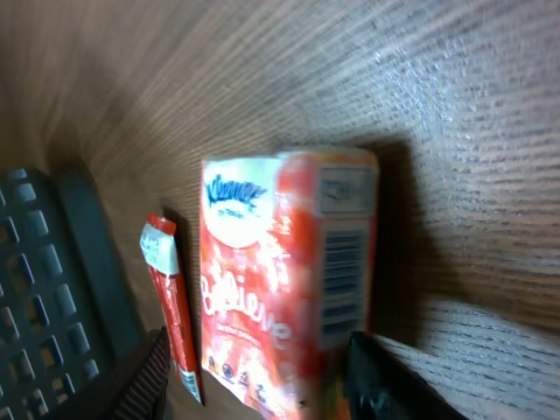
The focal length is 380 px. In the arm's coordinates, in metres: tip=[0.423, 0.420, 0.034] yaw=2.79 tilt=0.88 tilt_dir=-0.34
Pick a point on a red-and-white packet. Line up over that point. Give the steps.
Red-and-white packet: pixel (159, 232)
Spot straight below the gripper: (261, 345)
Offset right in the image: about -0.121 m
Offset up in the image: about -0.028 m (measured in the arm's xy plane; from this camera angle, the point appears above the landing spot)
Image right, in the arm's axes = (cos(yaw), sin(yaw)) = (cos(2.79), sin(2.79)) = (-0.939, 0.344)
Image up, in the arm's axes = (-sin(yaw), cos(yaw)) = (-0.344, -0.939)
Move = offset right * image right + offset up * image up = -0.121 * (-0.939, 0.344) + (-0.028) * (-0.344, -0.939) = (0.123, -0.015) m
Goal = tip + move = (0.423, 0.420) + (0.123, -0.015) = (0.546, 0.405) m
Distance to move = sqrt(0.123^2 + (-0.015)^2) = 0.124 m
Lined up to begin with (within 0.02 m)? 0.124 >= 0.02, so no
